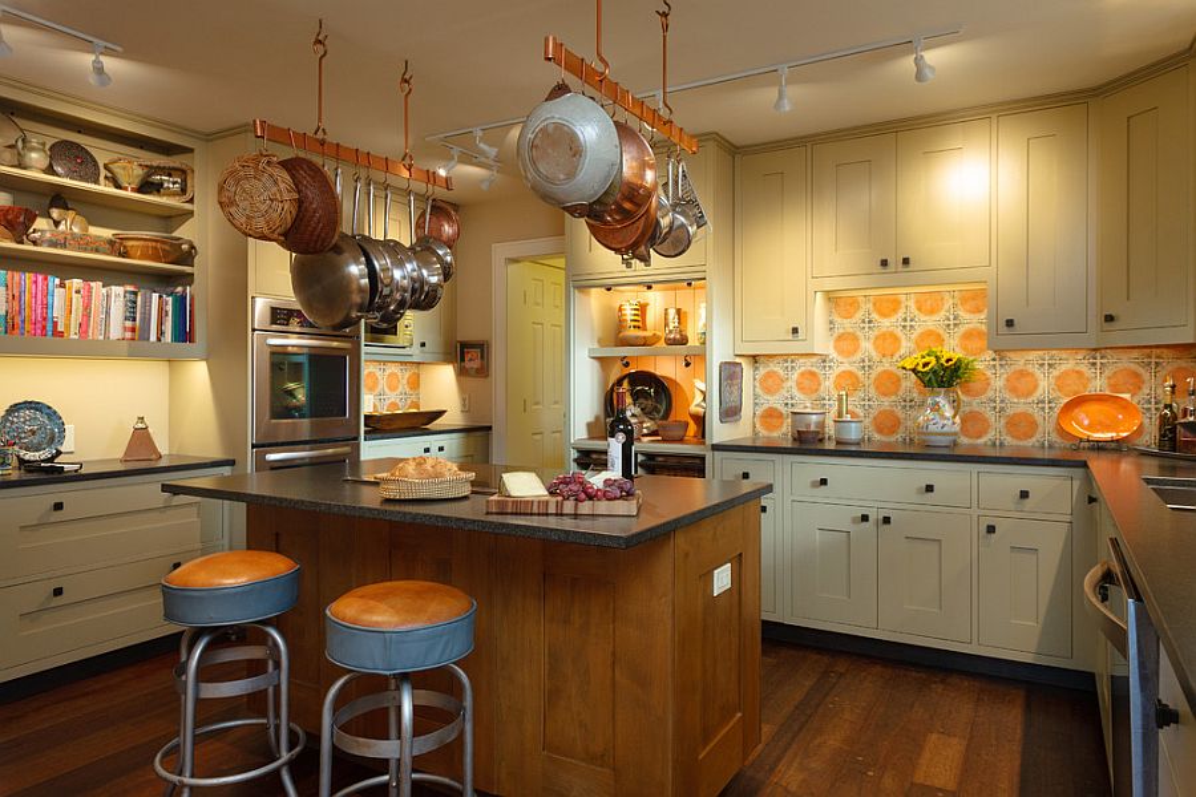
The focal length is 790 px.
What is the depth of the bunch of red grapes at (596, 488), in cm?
213.3
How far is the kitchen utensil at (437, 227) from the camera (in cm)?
317.6
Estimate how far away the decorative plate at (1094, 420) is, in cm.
369.9
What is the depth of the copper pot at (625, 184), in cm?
220.7
